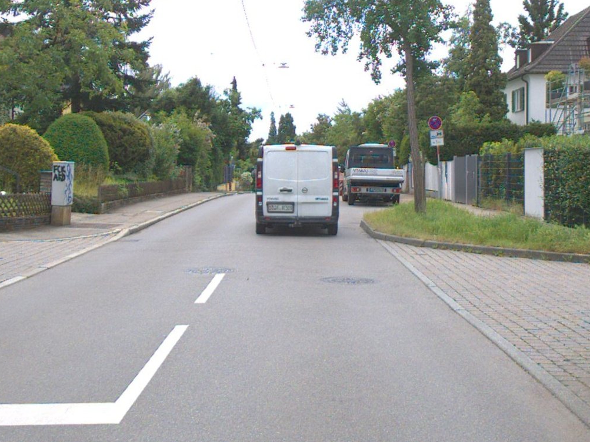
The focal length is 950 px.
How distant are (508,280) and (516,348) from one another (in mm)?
5142

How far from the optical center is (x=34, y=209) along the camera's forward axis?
21.5m

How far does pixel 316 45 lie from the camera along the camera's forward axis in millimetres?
22411

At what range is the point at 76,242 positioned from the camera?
18906 mm

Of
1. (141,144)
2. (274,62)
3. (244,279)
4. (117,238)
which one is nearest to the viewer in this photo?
(244,279)

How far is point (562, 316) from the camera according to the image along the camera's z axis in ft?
32.8

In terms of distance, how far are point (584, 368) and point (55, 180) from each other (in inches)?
668

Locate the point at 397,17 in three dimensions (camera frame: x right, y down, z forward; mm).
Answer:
(2221, -4182, 20335)

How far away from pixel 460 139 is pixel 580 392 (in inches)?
1347

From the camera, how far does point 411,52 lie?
876 inches

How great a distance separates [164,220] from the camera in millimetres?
26487

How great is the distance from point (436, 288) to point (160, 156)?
31451 mm

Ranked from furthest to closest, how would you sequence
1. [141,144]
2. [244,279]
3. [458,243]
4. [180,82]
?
[180,82]
[141,144]
[458,243]
[244,279]

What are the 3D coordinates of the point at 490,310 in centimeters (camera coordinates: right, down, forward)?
(211, 91, 1023)

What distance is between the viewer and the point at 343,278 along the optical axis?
42.6ft

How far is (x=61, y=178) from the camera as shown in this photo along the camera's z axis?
72.8 feet

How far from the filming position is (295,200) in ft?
66.0

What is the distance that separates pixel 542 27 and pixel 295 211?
5415cm

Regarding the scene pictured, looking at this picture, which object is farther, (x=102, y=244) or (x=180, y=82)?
(x=180, y=82)

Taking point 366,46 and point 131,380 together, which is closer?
point 131,380

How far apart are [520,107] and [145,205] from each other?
34193 mm

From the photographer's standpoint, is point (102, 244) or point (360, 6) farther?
point (360, 6)

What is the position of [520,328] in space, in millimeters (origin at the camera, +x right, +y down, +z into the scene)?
(2163, 983, 9104)
